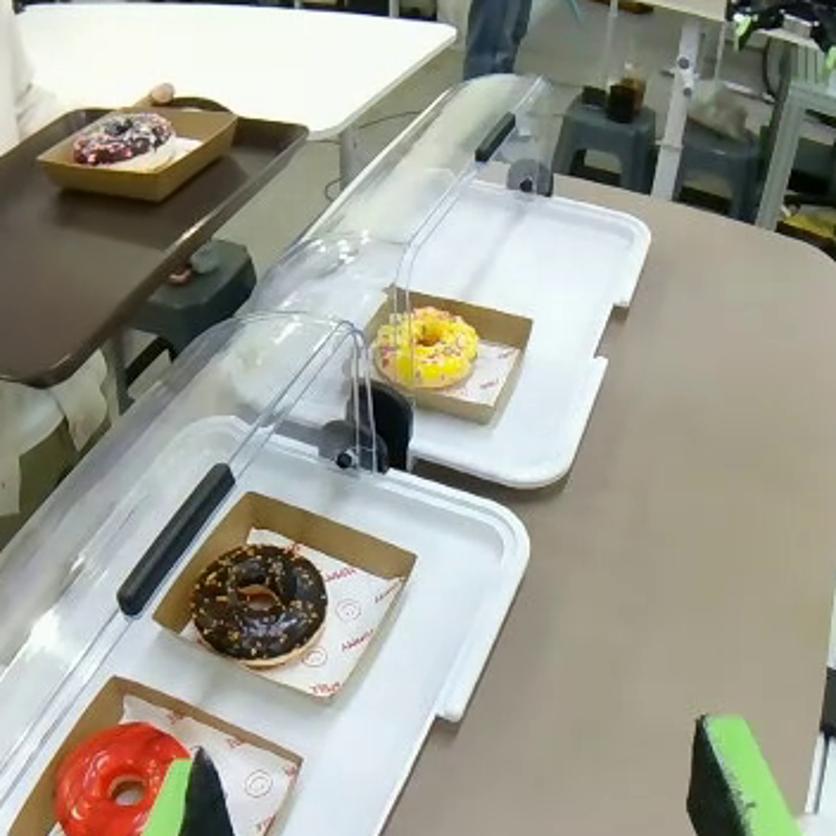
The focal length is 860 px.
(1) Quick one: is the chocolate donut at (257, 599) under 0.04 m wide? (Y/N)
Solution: N
